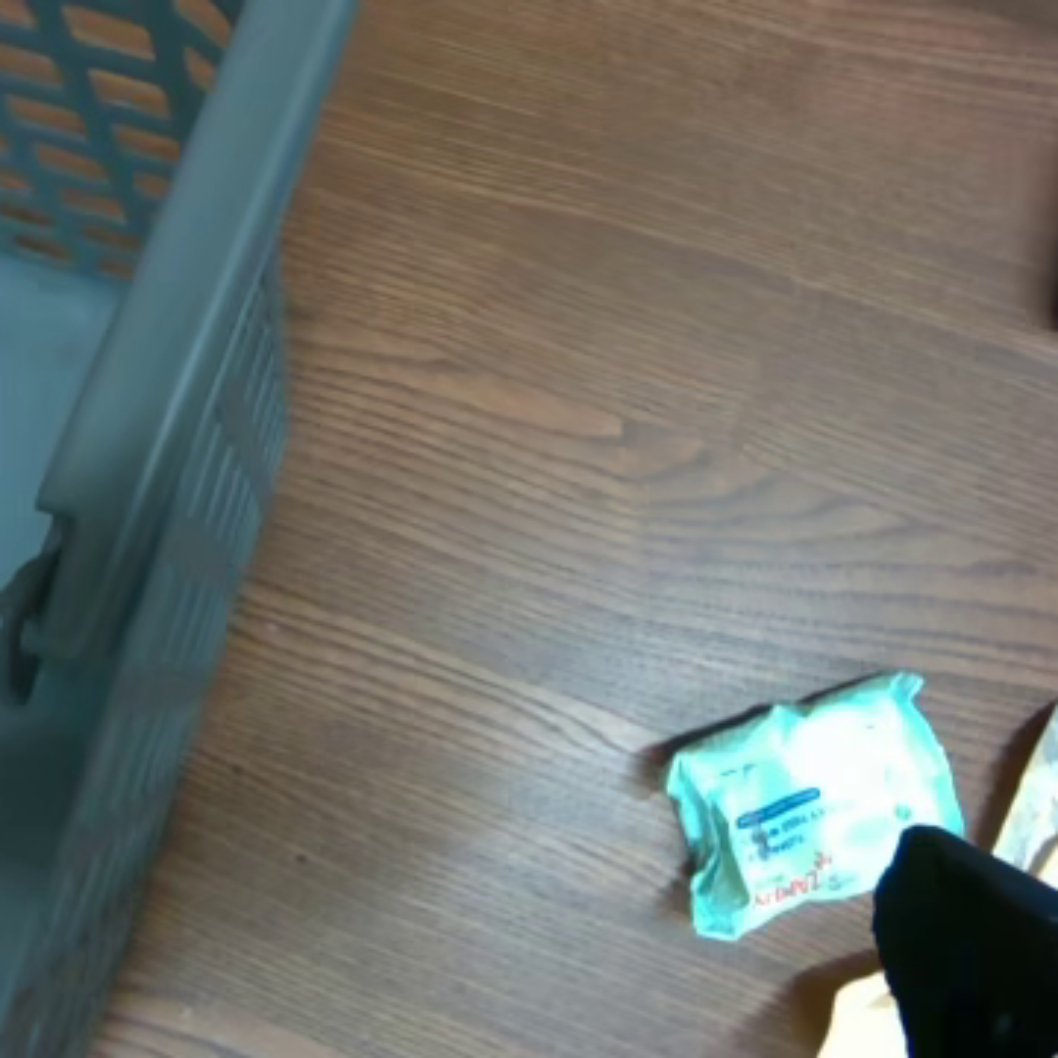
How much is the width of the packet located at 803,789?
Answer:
roughly 2.9 in
